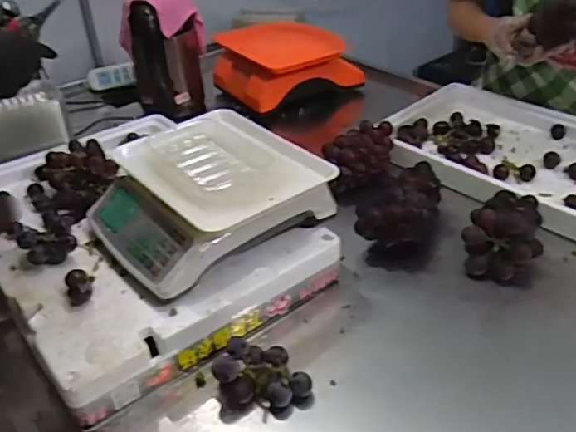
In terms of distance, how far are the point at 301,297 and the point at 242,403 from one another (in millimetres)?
187

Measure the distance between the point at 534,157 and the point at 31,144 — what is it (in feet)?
3.22

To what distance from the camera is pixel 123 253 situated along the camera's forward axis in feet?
2.47

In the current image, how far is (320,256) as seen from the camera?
0.78m

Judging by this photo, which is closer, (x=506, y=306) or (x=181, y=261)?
(x=181, y=261)

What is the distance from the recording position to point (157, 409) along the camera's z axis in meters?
0.67

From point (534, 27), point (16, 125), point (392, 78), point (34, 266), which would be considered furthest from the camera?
point (392, 78)

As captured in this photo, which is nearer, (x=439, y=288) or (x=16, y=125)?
(x=439, y=288)

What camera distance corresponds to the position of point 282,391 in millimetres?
650

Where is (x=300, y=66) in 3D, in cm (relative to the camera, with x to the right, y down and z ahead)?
(2.7, -34.0, 129.8)

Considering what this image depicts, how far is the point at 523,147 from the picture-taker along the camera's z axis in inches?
43.65

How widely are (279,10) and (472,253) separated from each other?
1.34 metres

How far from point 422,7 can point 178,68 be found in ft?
5.53

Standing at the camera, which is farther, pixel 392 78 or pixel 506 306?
pixel 392 78

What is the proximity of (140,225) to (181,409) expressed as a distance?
0.790 ft

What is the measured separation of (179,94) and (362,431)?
89.5 cm

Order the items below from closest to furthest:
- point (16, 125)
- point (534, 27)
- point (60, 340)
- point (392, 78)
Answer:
point (60, 340), point (534, 27), point (16, 125), point (392, 78)

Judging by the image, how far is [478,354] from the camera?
74.1 centimetres

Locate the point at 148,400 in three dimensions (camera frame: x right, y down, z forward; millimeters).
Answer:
(-164, 216, 671)

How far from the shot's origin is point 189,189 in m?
0.77

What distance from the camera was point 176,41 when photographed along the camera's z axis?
4.144 ft

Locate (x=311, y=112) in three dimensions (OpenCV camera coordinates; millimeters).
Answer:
(56, -246, 1363)

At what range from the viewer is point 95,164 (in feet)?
3.31
